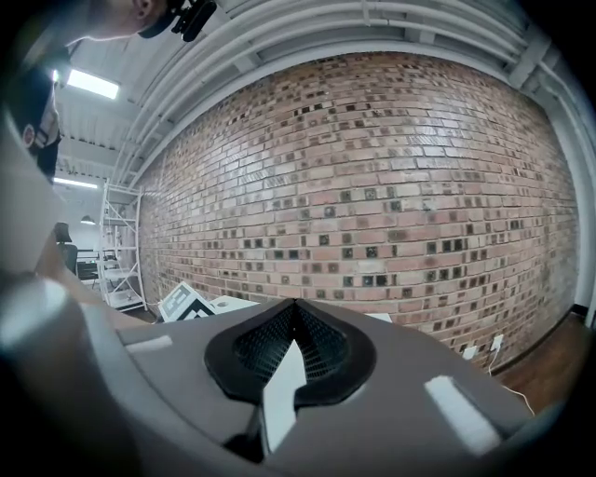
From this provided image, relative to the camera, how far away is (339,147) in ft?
1.897

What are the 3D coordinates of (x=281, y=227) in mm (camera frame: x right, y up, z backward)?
(-68, 26, -664)

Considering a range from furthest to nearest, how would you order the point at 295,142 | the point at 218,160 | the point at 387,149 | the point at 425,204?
the point at 218,160, the point at 295,142, the point at 387,149, the point at 425,204

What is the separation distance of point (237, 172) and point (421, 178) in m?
0.956

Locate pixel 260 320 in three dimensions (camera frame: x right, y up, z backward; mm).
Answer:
(-19, -47, -67)

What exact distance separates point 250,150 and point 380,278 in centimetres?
95.6

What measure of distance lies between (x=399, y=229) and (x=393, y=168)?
263mm

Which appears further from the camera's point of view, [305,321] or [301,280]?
[301,280]

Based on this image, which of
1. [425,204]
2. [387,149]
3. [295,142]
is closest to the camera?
[425,204]

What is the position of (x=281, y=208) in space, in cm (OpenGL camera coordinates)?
(-6.9, 12.1, -66.7)

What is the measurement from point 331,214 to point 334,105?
23.93 inches

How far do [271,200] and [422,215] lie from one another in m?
0.683

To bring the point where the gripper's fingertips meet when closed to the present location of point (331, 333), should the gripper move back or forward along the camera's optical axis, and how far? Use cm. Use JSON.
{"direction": "back", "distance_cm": 4.2}

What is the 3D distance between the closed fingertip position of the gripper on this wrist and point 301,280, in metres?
0.543

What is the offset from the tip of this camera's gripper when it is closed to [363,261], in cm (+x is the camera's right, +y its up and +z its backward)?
(28.3, -6.2, -42.8)

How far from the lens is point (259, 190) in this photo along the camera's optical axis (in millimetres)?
715

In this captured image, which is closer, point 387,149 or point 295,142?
point 387,149

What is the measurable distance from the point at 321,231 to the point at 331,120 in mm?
570

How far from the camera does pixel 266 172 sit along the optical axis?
0.704m

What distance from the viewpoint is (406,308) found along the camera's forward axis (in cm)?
46.0

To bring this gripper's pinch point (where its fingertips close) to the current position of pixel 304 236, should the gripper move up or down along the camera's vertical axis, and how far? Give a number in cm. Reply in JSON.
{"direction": "up", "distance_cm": 4.0}

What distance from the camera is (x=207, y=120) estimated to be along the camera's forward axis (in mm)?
982

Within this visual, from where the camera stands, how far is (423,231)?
453 millimetres

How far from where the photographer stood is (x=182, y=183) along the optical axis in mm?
1030

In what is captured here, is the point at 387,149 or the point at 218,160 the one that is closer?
the point at 387,149

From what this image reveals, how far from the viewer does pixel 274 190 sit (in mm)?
684

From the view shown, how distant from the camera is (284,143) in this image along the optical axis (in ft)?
2.218
